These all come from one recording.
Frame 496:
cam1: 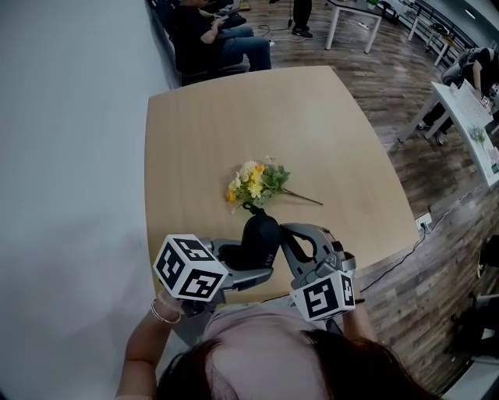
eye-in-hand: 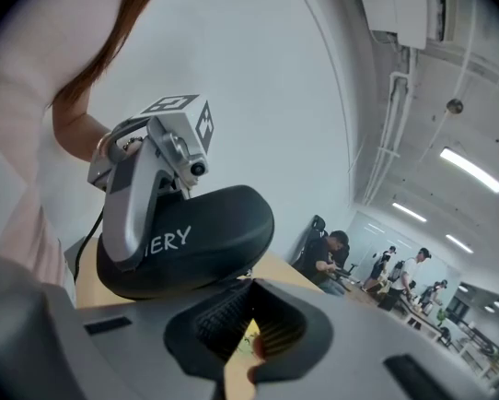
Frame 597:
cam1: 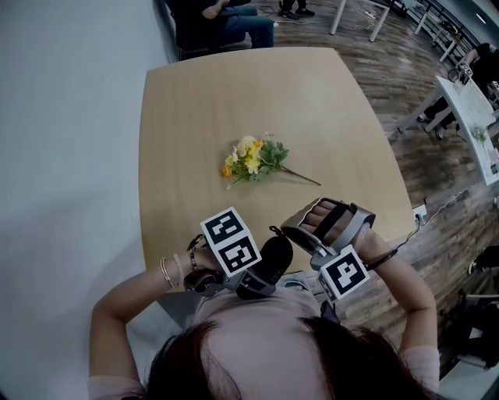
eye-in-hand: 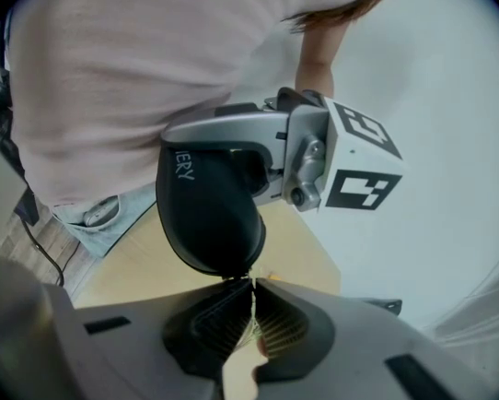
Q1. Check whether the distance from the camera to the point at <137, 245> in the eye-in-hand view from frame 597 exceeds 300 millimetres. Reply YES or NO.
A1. NO

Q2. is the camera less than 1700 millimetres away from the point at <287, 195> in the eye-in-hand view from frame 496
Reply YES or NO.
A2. YES

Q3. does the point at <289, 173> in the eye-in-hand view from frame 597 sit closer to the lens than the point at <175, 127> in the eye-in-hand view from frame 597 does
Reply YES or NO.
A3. NO

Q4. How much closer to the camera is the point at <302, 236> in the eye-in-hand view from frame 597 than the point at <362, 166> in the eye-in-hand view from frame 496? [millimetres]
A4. 2106 millimetres

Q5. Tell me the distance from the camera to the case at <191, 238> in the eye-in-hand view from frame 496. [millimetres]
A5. 94 millimetres

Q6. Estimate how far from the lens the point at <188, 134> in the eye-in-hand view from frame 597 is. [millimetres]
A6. 107 millimetres

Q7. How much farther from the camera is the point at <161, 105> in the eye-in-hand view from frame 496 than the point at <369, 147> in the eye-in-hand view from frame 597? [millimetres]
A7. 54 millimetres

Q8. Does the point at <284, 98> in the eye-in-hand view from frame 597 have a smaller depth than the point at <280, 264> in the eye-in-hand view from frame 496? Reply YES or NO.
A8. YES

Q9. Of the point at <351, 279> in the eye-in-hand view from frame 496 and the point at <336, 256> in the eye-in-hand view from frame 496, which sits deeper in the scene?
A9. The point at <351, 279> in the eye-in-hand view from frame 496

